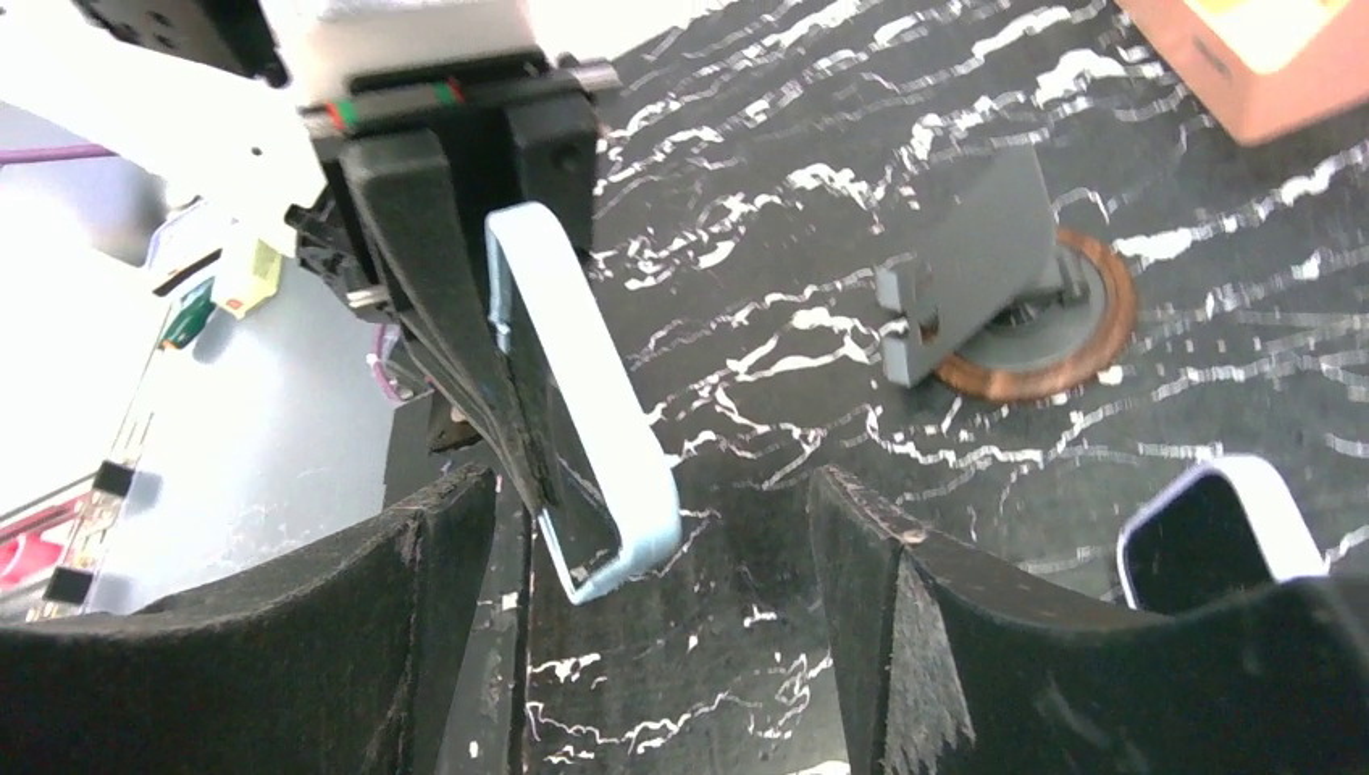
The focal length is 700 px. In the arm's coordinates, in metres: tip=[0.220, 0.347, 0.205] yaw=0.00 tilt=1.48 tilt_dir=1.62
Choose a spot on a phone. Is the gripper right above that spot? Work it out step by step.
Phone: at (1214, 541)
Spot straight below the gripper: (648, 477)
Error right in the picture ~ 0.116 m
Error up in the picture ~ 0.003 m
Picture right, in the arm's axes = (cos(yaw), sin(yaw)) = (cos(0.00), sin(0.00)) = (1.000, 0.000)
Picture up, in the arm's axes = (-sin(yaw), cos(yaw)) = (0.000, 1.000)
Move = error right * picture right + error up * picture up = 0.116 * (1.000, 0.000) + 0.003 * (0.000, 1.000) = (0.116, 0.003) m
Target = tip + move = (0.220, 0.347) + (0.116, 0.003) = (0.336, 0.350) m
Distance to move = sqrt(0.116**2 + 0.003**2) = 0.116 m
Lined up (within 0.02 m)? 0.116 >= 0.02, so no
